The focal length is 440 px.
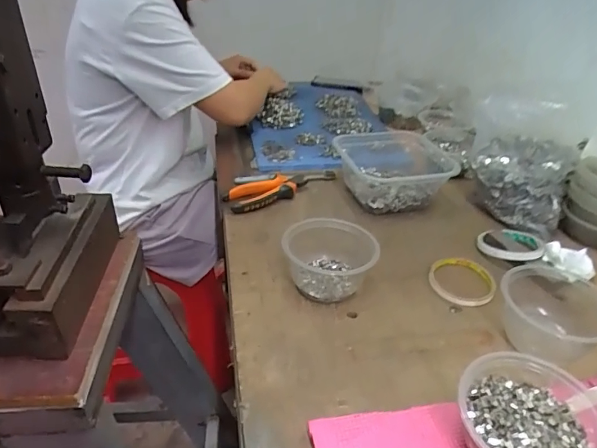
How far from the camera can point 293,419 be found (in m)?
0.408

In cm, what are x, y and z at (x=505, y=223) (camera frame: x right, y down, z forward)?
(32.6, -0.1, 69.9)

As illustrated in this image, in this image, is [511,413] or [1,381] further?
[1,381]

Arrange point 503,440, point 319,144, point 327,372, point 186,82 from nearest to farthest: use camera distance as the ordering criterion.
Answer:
point 503,440, point 327,372, point 186,82, point 319,144

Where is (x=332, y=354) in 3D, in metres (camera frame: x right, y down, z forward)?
(0.037, 0.139, 0.471)

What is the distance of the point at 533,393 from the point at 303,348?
0.720ft

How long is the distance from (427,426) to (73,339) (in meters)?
0.396

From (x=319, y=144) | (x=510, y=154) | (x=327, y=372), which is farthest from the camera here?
(x=319, y=144)

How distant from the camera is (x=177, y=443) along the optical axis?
1.073 m

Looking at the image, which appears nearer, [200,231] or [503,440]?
[503,440]

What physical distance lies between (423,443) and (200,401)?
2.209 feet

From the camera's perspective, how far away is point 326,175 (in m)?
0.791

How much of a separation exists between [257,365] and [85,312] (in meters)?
0.241

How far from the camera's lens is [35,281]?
0.458 metres

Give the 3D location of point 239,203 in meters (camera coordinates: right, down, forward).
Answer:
(-0.091, -0.032, 0.691)

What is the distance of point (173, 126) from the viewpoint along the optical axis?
869 mm

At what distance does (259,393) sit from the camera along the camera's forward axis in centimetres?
43.3

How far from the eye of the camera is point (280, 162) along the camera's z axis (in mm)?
817

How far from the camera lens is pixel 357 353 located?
0.477 metres

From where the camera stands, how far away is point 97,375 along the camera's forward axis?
1.651ft

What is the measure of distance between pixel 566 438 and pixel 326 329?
24.3cm

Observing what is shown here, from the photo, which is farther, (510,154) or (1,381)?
(510,154)

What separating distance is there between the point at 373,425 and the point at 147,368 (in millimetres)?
584
